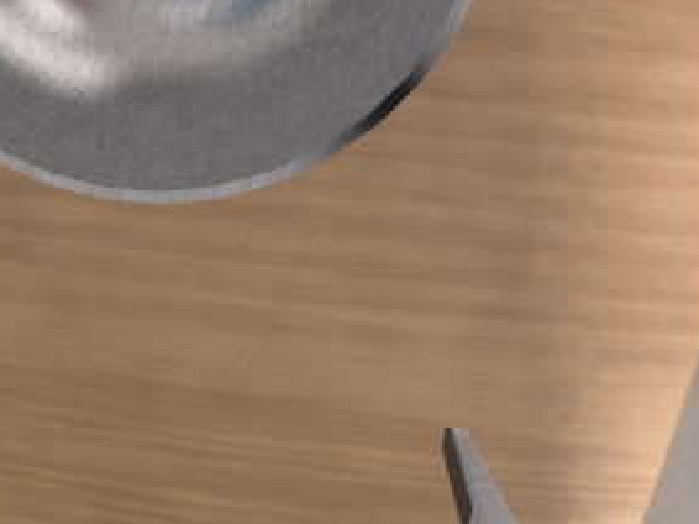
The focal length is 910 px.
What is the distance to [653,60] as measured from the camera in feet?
0.76

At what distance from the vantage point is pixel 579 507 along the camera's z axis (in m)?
0.30

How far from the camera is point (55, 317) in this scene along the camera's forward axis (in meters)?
0.28

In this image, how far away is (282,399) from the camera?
285 millimetres
